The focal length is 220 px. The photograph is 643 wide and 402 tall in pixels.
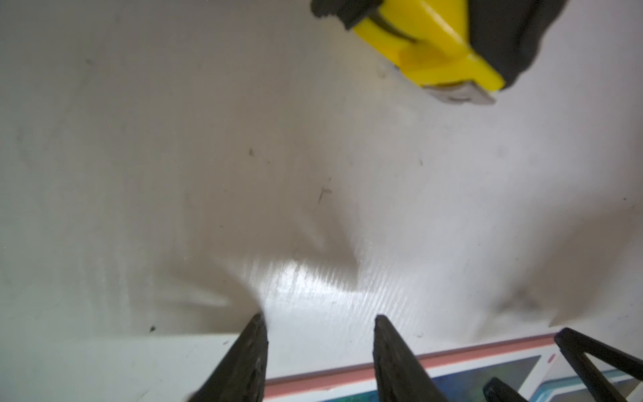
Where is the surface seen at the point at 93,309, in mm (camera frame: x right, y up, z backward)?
(-77, -35, -76)

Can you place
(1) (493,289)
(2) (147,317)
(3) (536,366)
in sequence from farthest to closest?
(3) (536,366) > (1) (493,289) > (2) (147,317)

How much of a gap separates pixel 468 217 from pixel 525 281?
8.1 cm

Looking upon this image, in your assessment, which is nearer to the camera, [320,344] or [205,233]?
[205,233]

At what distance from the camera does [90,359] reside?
0.268ft

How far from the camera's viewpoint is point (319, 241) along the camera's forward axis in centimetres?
9.1

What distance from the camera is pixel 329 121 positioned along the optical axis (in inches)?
2.95

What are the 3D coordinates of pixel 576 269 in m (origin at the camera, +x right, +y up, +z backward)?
(0.178, -0.046, -0.156)

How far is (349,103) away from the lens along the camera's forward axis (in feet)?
0.246

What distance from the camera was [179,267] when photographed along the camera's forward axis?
0.079 metres

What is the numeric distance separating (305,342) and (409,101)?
109 mm

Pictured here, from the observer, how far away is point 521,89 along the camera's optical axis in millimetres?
90

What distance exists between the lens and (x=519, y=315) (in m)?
0.158

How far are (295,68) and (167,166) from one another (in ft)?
0.154

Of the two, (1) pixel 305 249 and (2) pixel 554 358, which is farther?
(2) pixel 554 358

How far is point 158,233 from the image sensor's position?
73mm

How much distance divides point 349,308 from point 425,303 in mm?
46
